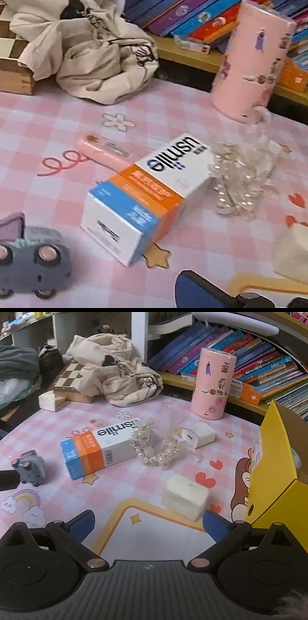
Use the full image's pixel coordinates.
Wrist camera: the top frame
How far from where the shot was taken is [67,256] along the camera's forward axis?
20.9 centimetres

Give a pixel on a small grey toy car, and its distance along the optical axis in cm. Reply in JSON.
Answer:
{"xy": [22, 261], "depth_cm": 19.3}

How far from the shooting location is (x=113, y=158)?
0.334 meters

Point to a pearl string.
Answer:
(240, 178)

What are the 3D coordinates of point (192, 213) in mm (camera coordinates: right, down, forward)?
(37, 54, 327)

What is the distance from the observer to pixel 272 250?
12.56 inches

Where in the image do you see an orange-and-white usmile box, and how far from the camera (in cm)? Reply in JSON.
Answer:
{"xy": [145, 198], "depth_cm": 26.4}

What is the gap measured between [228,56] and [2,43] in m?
0.298

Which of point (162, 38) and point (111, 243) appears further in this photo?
point (162, 38)

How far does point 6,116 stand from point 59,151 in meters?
0.084

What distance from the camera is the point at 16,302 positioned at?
0.678 feet

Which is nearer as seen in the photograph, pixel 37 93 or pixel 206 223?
pixel 206 223

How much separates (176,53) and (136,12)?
10.4 cm

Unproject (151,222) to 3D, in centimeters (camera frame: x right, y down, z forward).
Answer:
(-0.1, 4.7, 24.6)

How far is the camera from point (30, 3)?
0.375 metres

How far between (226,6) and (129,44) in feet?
0.689

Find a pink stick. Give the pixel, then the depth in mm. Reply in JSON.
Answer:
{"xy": [105, 149], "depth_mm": 336}

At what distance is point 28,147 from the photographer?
0.336m

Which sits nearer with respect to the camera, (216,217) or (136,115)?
(216,217)

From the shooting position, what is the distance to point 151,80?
1.750ft

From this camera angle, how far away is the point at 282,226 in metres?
0.351

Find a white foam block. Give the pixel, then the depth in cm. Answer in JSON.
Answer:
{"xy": [304, 250], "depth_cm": 27.5}
